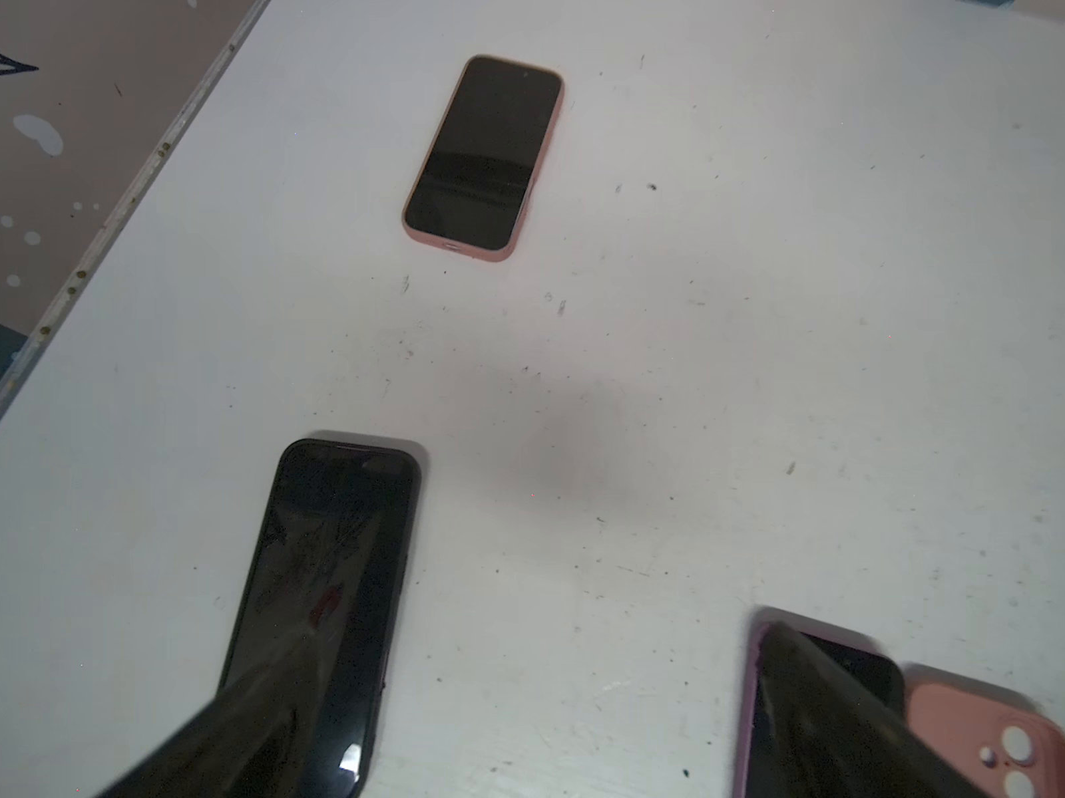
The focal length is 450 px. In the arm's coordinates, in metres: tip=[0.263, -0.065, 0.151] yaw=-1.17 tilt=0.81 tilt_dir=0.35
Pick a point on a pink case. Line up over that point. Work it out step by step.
Pink case: at (484, 155)
Spot straight below the gripper: (517, 598)
Error right in the picture ~ -0.023 m
Error up in the picture ~ 0.255 m
Picture right, in the arm's axes = (cos(yaw), sin(yaw)) = (cos(-1.17), sin(-1.17)) = (0.390, -0.921)
Picture up, in the arm's axes = (-sin(yaw), cos(yaw)) = (0.921, 0.390)
Move = error right * picture right + error up * picture up = -0.023 * (0.390, -0.921) + 0.255 * (0.921, 0.390) = (0.226, 0.121) m
Goal = tip + move = (0.263, -0.065) + (0.226, 0.121) = (0.489, 0.056) m
Distance to move = sqrt(0.226**2 + 0.121**2) = 0.256 m
Lined up before moving (within 0.02 m)? 0.256 >= 0.02, so no
